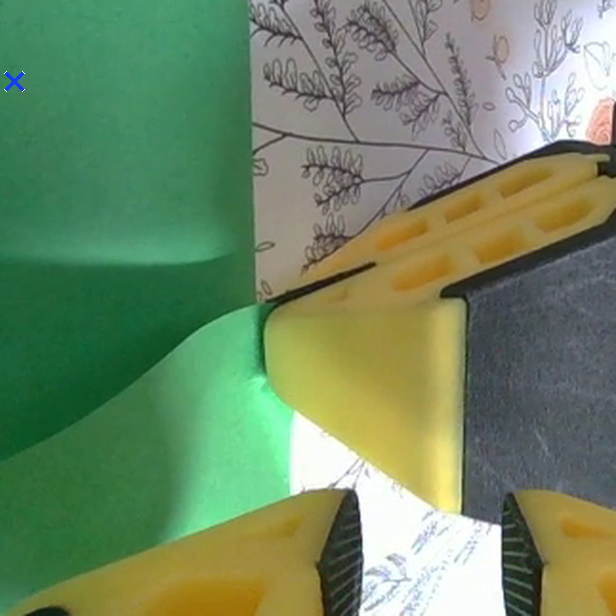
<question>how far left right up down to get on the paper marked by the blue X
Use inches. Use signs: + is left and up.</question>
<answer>[2.1, 2.0]</answer>
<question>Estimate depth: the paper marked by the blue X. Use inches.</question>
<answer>3.7</answer>
